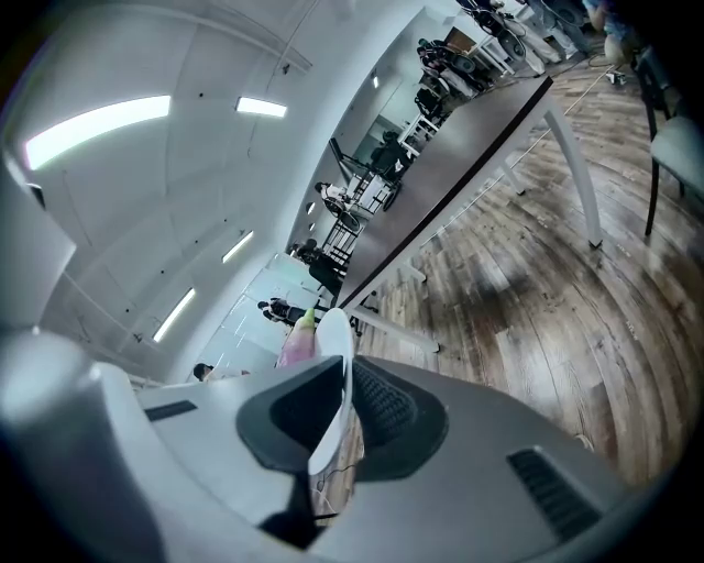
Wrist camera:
viewer distance to pixel (199, 285) = 354.7 centimeters
distance camera to pixel (481, 255) = 104.2 centimeters
real distance pixel (481, 331) to pixel (322, 142) = 457.8 centimeters
measured depth of pixel (322, 142) = 330.6 centimeters
